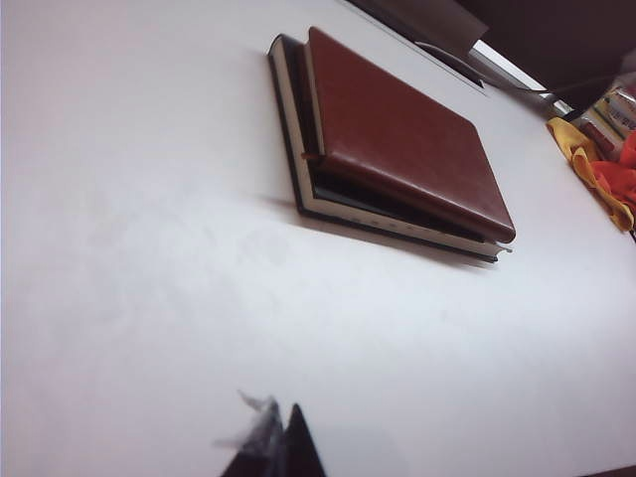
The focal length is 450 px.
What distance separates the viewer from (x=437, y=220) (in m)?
0.381

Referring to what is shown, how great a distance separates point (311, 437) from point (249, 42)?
0.321 meters

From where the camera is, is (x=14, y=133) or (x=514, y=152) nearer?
(x=14, y=133)

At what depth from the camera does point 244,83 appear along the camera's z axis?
1.172 feet

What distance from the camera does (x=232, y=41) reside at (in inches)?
14.80

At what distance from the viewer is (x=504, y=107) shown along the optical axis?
2.505ft

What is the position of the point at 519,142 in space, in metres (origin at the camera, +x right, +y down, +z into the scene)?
(0.304, -0.153, 0.715)

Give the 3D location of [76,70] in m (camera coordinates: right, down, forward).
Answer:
(-0.146, -0.099, 0.264)

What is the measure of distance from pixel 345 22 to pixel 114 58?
1.075 feet

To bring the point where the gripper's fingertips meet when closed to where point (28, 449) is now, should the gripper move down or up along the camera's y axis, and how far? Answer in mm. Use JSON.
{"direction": "down", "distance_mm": 39}

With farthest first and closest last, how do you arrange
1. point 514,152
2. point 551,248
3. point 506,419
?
point 514,152, point 551,248, point 506,419

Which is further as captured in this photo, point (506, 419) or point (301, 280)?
point (506, 419)

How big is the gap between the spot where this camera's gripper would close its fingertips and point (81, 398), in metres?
0.128

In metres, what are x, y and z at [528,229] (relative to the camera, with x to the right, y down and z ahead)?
(0.247, -0.013, 0.555)

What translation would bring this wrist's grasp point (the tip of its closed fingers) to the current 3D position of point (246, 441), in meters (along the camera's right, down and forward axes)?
(-0.028, 0.058, 0.120)

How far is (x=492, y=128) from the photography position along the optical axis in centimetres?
67.0

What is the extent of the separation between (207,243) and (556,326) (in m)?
0.380

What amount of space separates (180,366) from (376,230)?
19.7 centimetres

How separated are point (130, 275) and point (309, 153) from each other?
0.146 metres

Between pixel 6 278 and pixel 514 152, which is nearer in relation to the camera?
pixel 6 278

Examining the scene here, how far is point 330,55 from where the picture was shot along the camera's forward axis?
36.9 centimetres

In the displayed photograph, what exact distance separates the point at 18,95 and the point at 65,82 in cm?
2.8

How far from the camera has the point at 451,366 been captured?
33.4 cm

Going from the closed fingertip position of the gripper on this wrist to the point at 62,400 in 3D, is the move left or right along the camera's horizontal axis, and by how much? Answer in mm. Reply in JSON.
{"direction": "left", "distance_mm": 95}

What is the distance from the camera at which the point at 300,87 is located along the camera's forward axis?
0.357 meters

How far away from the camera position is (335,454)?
0.239 meters

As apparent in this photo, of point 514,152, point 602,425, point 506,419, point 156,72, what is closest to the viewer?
point 156,72
